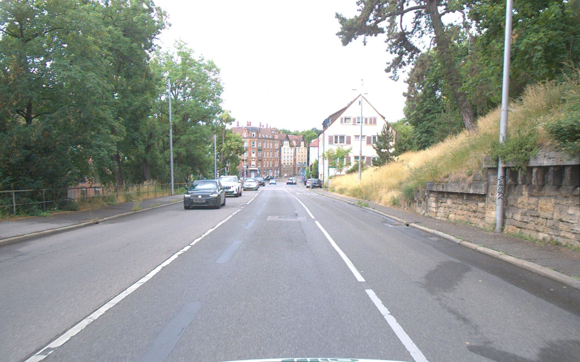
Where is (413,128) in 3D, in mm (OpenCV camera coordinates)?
(16383, -6505, 67222)

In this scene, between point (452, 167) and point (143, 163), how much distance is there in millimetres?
27440

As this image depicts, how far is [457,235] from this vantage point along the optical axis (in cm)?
1306

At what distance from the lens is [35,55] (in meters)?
19.0

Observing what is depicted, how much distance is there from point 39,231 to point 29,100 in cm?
642

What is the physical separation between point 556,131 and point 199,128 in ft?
141

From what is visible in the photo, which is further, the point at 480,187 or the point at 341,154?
the point at 341,154

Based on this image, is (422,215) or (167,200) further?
(167,200)

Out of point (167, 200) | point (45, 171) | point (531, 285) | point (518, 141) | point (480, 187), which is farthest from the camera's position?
point (167, 200)

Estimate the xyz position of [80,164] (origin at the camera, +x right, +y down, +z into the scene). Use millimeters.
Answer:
(-10011, -605, 22832)

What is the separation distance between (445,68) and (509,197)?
49.0 ft

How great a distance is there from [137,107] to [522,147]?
21.1 metres

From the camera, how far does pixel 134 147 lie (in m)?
27.9

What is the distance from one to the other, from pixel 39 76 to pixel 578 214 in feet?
71.7

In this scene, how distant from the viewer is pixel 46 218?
54.9ft

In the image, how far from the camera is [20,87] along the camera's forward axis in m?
19.7

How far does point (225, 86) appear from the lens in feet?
176

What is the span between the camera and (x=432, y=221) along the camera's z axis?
16980 mm

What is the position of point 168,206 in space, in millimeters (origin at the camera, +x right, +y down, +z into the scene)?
(-6806, 1477, 26283)

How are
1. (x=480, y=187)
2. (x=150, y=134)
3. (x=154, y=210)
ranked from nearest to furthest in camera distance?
(x=480, y=187) < (x=154, y=210) < (x=150, y=134)

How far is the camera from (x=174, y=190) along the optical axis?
39664mm

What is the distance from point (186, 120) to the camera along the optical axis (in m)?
54.8

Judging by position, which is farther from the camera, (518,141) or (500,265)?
(518,141)
